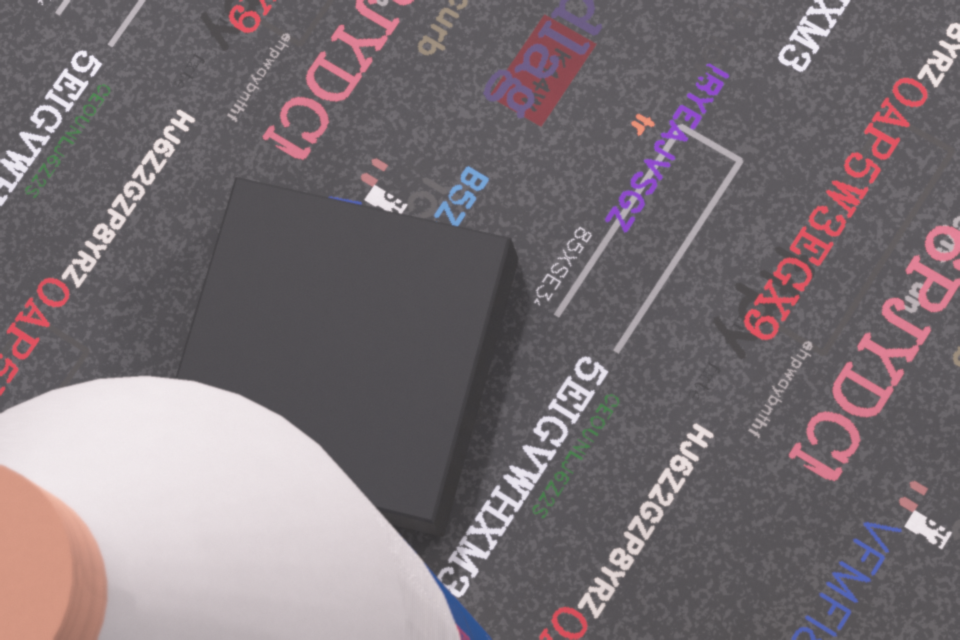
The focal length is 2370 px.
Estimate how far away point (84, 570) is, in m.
0.290
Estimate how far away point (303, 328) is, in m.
0.594
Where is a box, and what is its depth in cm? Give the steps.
Location: (356, 336)
Edge pixels: (195, 312), (483, 389)
Size in pixels = sqrt((483 - 195)^2 + (389 - 312)^2) = 298 px
Physical size ≈ 7.6 cm
Distance = focal length * physical size / size in pixels = 2370 * 7.6 / 298 = 60.4 cm
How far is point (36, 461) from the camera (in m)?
0.328
